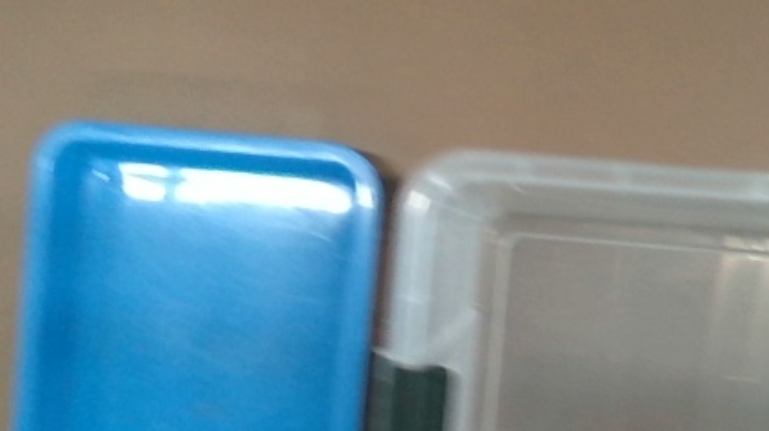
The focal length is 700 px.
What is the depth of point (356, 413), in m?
0.491
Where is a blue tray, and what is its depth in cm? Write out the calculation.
Location: (200, 282)
Edge pixels: (20, 348), (363, 380)
Size in the image = sqrt((363 - 20)**2 + (380 - 348)**2) = 344 px
Physical size ~ 26.2 cm
Distance = focal length * physical size / size in the image = 700 * 26.2 / 344 = 53.3 cm
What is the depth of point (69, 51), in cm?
52.9
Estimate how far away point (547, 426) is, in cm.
49.5
